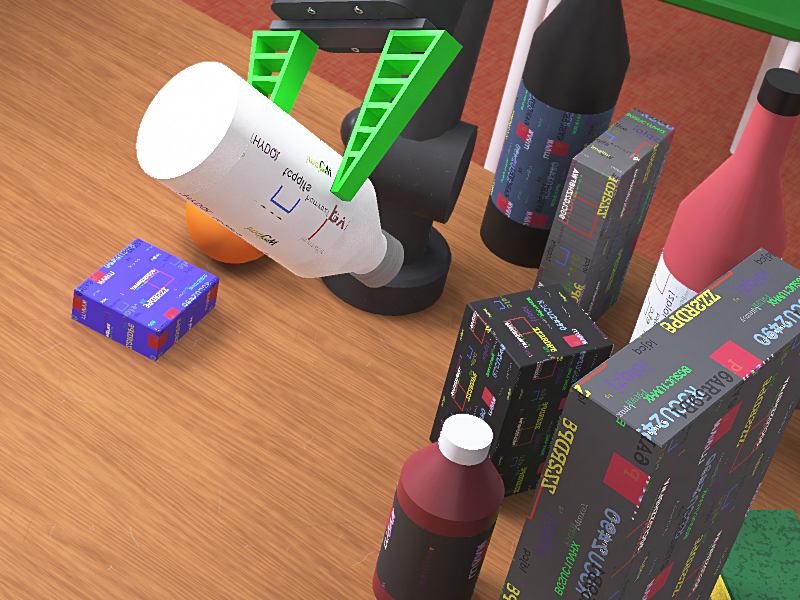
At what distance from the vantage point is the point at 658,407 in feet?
2.775

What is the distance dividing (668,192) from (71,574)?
199.3 centimetres

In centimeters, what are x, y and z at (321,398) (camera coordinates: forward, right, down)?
(122.9, -5.6, 7.0)

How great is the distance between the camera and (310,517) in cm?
113.7

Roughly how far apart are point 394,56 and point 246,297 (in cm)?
46.0

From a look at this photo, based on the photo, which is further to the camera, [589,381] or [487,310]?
[487,310]

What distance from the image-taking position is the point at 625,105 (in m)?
3.107

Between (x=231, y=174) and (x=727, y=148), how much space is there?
7.689 ft

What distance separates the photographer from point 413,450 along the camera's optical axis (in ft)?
3.954

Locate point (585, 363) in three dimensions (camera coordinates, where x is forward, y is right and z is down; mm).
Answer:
(1130, 121, 42)

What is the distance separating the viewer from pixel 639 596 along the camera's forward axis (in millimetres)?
952

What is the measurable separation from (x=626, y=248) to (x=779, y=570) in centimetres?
29.7

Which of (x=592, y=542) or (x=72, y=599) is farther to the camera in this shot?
(x=72, y=599)

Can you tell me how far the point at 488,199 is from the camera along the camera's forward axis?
55.26 inches

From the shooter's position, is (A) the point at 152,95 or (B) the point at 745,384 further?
(A) the point at 152,95

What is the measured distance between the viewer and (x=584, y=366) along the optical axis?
1132 millimetres

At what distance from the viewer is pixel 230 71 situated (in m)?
0.824

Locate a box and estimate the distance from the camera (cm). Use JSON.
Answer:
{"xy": [520, 374], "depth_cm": 110.2}
